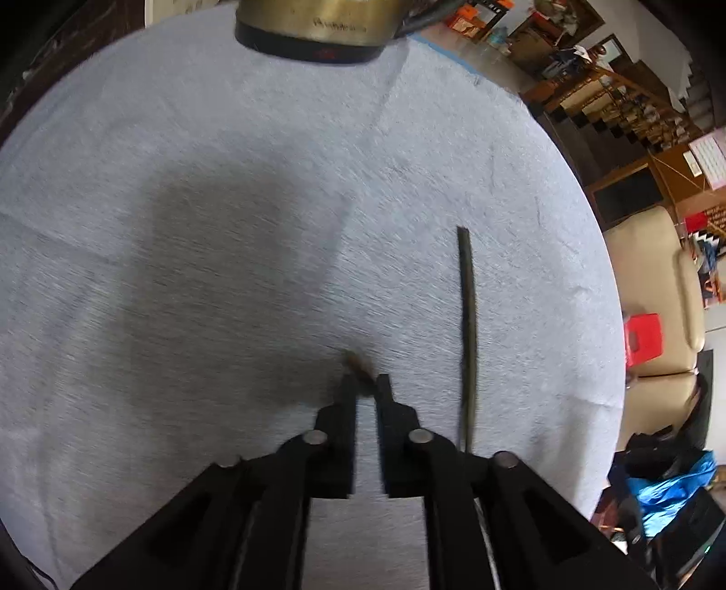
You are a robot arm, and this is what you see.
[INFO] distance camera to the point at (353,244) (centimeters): 15
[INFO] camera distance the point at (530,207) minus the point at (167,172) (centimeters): 11
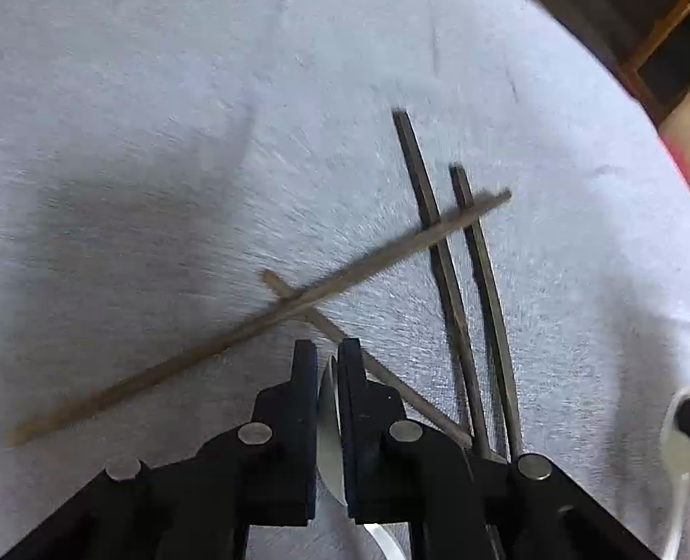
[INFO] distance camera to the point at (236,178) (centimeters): 18
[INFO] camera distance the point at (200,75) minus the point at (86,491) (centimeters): 14
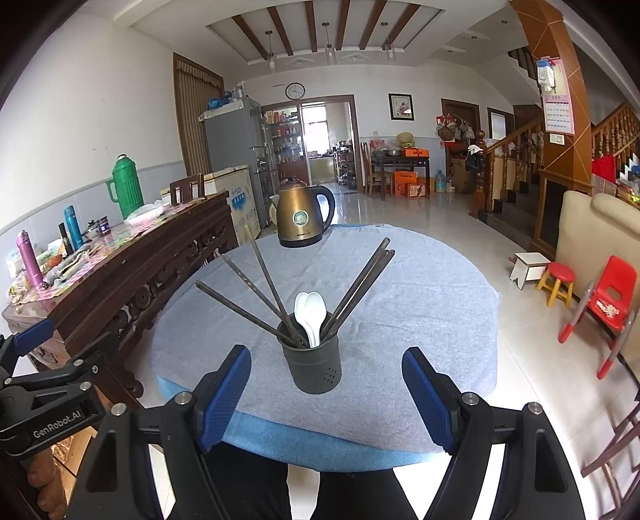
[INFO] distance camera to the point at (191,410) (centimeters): 7
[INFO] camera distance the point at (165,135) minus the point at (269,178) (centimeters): -164
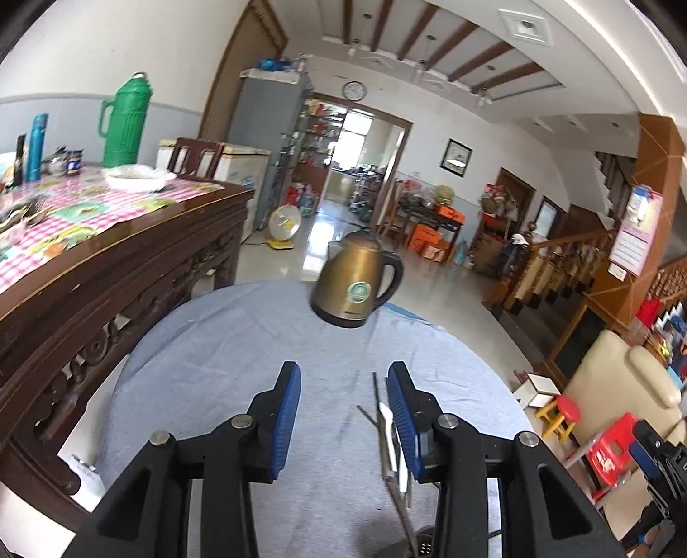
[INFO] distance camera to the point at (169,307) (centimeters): 51
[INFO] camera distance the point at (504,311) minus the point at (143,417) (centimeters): 256
